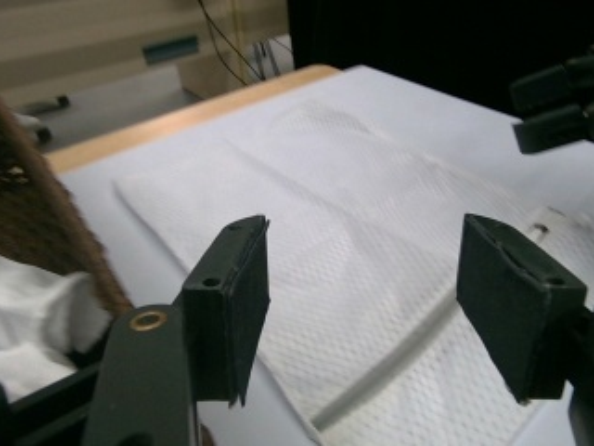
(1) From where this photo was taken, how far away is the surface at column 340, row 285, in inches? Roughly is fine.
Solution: About 12 in
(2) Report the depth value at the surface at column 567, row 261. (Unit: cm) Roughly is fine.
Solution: About 30 cm
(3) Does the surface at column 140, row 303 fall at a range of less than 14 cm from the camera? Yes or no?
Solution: No
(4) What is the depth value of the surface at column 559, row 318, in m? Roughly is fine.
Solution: About 0.07 m
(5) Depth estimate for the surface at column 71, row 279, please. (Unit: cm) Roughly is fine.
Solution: About 19 cm
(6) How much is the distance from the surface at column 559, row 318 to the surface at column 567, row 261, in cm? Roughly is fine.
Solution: About 29 cm
